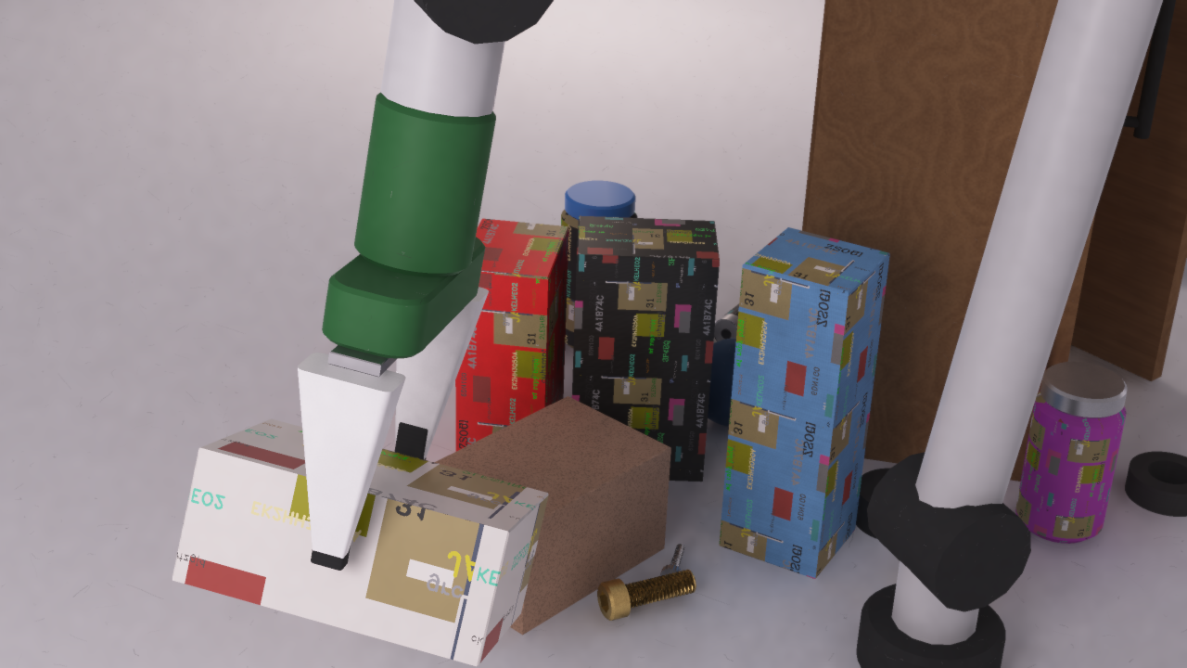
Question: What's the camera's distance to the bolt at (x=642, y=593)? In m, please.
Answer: 1.11m

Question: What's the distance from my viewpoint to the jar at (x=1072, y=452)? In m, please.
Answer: 1.17m

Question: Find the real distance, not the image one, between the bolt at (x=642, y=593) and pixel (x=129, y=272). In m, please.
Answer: 0.64m

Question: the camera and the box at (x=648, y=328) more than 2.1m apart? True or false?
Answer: false

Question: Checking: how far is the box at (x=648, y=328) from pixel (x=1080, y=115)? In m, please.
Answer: 0.38m

